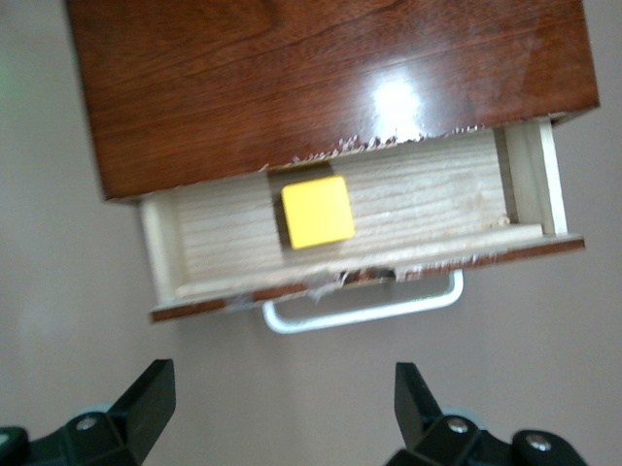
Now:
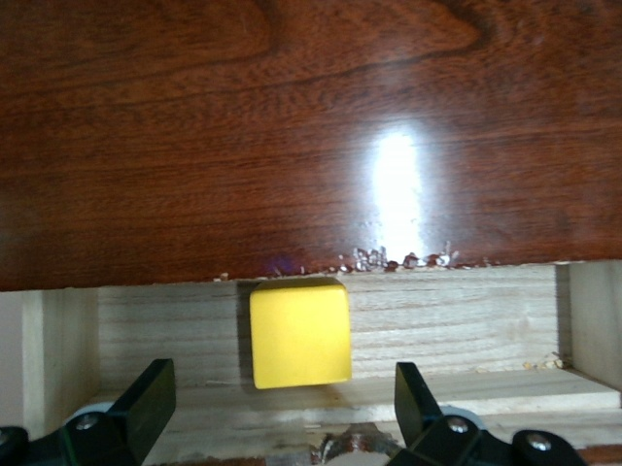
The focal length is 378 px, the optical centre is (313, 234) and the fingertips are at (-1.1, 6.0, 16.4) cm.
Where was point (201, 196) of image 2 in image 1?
[245, 122]
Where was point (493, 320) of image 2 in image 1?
[455, 197]
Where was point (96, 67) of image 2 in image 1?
[171, 55]
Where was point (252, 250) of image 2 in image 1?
[279, 149]
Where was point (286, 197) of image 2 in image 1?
[295, 114]
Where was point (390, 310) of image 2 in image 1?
[380, 199]
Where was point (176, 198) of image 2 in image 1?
[231, 125]
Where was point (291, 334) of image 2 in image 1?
[312, 209]
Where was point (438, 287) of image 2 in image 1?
[413, 178]
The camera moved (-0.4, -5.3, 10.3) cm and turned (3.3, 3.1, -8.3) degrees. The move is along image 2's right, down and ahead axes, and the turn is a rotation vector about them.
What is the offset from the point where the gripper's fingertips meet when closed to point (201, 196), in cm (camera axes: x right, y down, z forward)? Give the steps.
Match in image 1: (245, 122)
Lens distortion: small
With the camera's turn undone = (245, 122) rotated by (-3.3, -3.1, 8.3) degrees = (240, 134)
Shift in y = 134 − 196 = -62 px
Pixels from centre = 134 − 234 = -100 px
Depth = (focal length × move down − pixels from centre × move ahead) / shift = (378 × (-5.3) − (-100) × 10.3) / (-62) = (-2003.4 − (-1030)) / (-62) = -973.4 / (-62) = 15.7 cm
Right of the camera = (x − centre x) × depth / focal length = (201 − 313) × 15.7 / 378 = -4.7 cm
Down from the camera = (y − centre y) × depth / focal length = (196 − 234) × 15.7 / 378 = -1.6 cm
Offset = (right, down, depth) − fingertips = (-4.7, -1.6, 15.7) − (-1.1, 6.0, 16.4) = (-3.6, -7.6, -0.7) cm
Would closing now pinch that exact spot? no
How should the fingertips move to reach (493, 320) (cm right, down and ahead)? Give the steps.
Match in image 1: (455, 197)
Lens distortion: small
With the camera's turn undone = (455, 197) rotated by (-3.3, -3.1, 8.3) degrees = (434, 238)
Shift in y = 238 − 320 = -82 px
Pixels from centre = 238 − 234 = 4 px
Depth = (focal length × move down − pixels from centre × move ahead) / shift = (378 × (-5.3) − 4 × 10.3) / (-82) = (-2003.4 − 41.2) / (-82) = -2044.6 / (-82) = 24.9 cm
Right of the camera ≈ 12.0 cm
Down from the camera ≈ 5.8 cm
Offset = (right, down, depth) − fingertips = (12.0, 5.8, 24.9) − (-1.1, 6.0, 16.4) = (13.1, -0.2, 8.5) cm
Would closing now pinch that exact spot? no
